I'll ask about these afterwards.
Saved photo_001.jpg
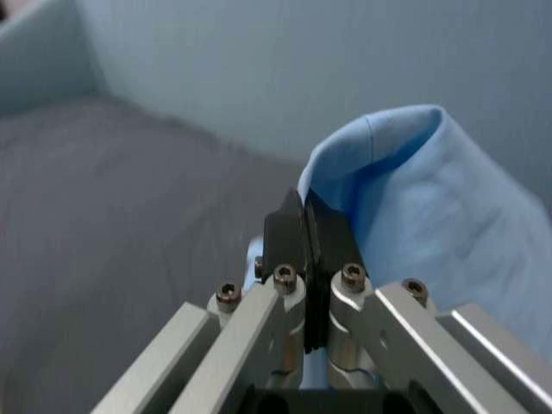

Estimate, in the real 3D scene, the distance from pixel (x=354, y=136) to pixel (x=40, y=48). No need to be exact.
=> ~1280 mm.
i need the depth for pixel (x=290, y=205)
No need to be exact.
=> ~132 mm.
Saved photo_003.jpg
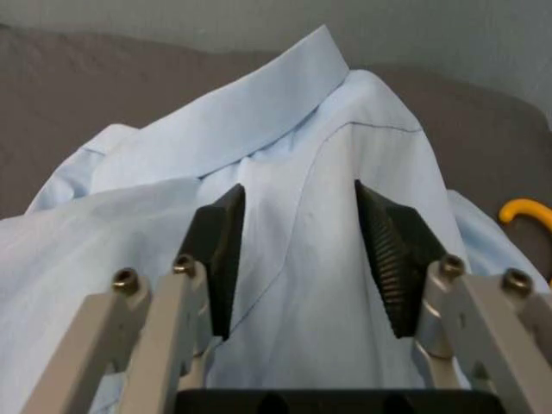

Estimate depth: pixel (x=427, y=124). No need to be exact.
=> ~297 mm.
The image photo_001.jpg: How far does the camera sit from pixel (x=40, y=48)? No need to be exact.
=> ~987 mm.
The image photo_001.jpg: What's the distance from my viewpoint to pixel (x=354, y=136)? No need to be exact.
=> ~140 mm.
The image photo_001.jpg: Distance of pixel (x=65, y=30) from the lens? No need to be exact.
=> ~1045 mm.
